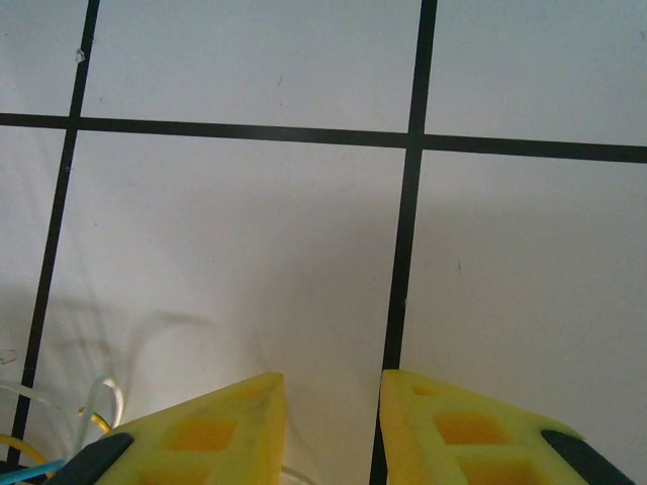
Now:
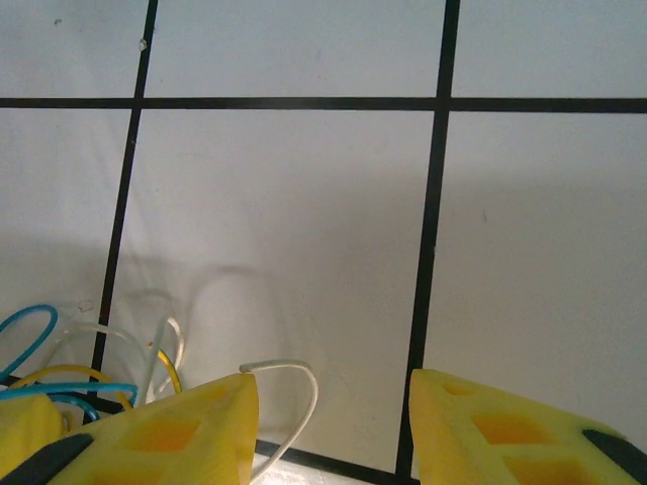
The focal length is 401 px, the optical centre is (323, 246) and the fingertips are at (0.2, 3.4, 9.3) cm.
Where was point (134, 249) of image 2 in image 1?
[67, 291]
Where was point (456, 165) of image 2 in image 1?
[429, 204]
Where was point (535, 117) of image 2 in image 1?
[510, 160]
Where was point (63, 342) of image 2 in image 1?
out of view
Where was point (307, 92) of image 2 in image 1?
[268, 120]
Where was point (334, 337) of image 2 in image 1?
[296, 395]
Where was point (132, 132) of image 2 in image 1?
[67, 157]
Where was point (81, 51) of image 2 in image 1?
[5, 58]
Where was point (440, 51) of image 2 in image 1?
[412, 86]
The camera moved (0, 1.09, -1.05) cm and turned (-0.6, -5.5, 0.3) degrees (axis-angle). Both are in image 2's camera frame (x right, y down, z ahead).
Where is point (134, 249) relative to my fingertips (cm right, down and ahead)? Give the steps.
Match in image 1: (67, 291)
Lens distortion: small
Corrected for the turn = (67, 291) rotated by (0.6, 5.5, -0.3) degrees = (119, 286)
Disparity in y = 286 - 249 = 37 px
Pixels from centre = 286 - 246 = 40 px
Depth = (focal length * move down - pixels from centre * move ahead) / disparity = (401 * 1.09 - 40 * (-1.05)) / 37 = (437.09 - (-42)) / 37 = 479.09 / 37 = 12.9 cm
Right of the camera = (x - centre x) * depth / focal length = (134 - 323) * 12.9 / 401 = -6.1 cm
Down from the camera = (y - centre y) * depth / focal length = (249 - 246) * 12.9 / 401 = 0.1 cm
Offset = (right, down, depth) - fingertips = (-6.1, 0.1, 12.9) - (0.2, 3.4, 9.3) = (-6.3, -3.3, 3.6) cm
Would the fingertips close on that exact spot? no
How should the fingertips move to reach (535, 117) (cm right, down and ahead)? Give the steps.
Match in image 1: (510, 160)
Lens distortion: small
Corrected for the turn = (510, 160) rotated by (0.6, 5.5, -0.3) degrees = (559, 150)
Disparity in y = 150 - 117 = 33 px
Pixels from centre = 150 - 246 = -96 px
Depth = (focal length * move down - pixels from centre * move ahead) / disparity = (401 * 1.09 - (-96) * (-1.05)) / 33 = (437.09 - 100.8) / 33 = 336.29 / 33 = 10.2 cm
Right of the camera = (x - centre x) * depth / focal length = (535 - 323) * 10.2 / 401 = 5.4 cm
Down from the camera = (y - centre y) * depth / focal length = (117 - 246) * 10.2 / 401 = -3.3 cm
Offset = (right, down, depth) - fingertips = (5.4, -3.3, 10.2) - (0.2, 3.4, 9.3) = (5.2, -6.7, 0.9) cm
Would the fingertips close on that exact spot? no
